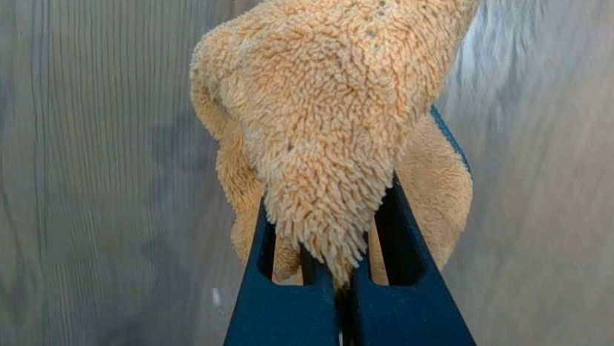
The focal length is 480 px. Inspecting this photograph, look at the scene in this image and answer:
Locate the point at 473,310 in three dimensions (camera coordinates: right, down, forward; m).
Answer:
(0.149, 0.124, 0.444)

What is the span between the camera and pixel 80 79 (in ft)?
1.209

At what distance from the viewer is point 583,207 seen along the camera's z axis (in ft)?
1.335

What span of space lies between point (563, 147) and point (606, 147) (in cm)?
3.5

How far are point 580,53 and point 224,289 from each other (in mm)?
349

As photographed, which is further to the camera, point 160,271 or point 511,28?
point 160,271

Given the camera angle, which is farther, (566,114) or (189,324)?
(189,324)

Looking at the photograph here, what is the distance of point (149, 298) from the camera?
1.456ft

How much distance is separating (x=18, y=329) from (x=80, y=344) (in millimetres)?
62

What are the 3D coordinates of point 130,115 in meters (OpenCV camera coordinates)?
(-0.143, -0.046, 0.379)

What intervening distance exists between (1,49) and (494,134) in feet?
1.287

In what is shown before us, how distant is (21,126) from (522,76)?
39.9 centimetres

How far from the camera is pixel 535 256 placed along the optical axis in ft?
1.388

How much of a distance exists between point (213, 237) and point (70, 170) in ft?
0.440

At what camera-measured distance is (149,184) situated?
401 millimetres

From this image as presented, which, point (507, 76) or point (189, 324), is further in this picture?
point (189, 324)

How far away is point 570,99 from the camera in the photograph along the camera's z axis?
37.1 centimetres

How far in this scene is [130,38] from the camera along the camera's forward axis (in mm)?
357

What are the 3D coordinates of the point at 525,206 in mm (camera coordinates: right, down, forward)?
(180, 27, 405)

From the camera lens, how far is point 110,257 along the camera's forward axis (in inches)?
16.84

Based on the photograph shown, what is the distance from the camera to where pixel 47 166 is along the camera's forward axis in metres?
0.395
